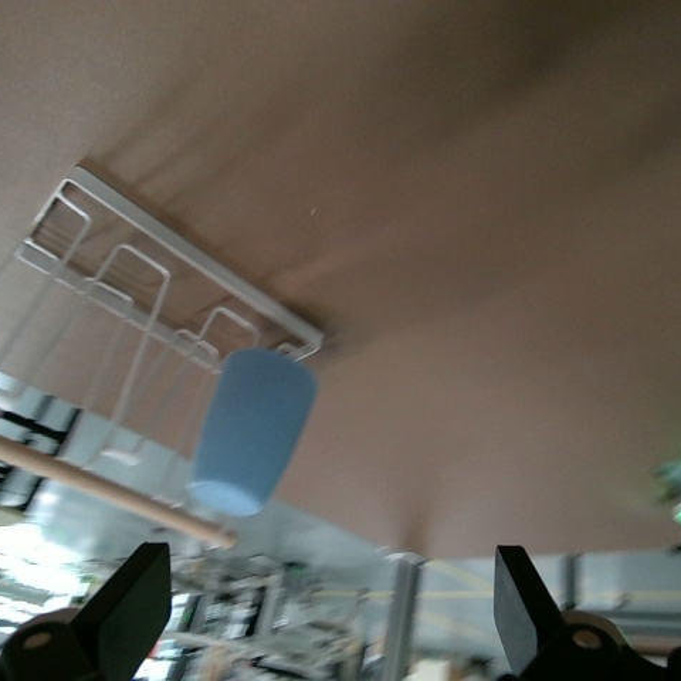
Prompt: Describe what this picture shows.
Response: A tilted view from a gripper shows a light-blue cup hanging upside down on a white wire rack with a wooden bar, on a brown surface with a blurry, cluttered room beyond.

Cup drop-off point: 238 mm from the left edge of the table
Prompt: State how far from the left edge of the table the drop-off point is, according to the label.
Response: 238 mm

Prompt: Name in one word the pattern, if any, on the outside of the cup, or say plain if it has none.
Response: Plain

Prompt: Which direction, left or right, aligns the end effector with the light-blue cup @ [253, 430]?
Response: left

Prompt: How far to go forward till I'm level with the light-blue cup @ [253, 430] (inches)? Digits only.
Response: 8.6

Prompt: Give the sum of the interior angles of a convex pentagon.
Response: The interior angles of a convex pentagon add up to 540 degrees.

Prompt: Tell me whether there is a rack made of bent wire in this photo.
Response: Yes, there is.

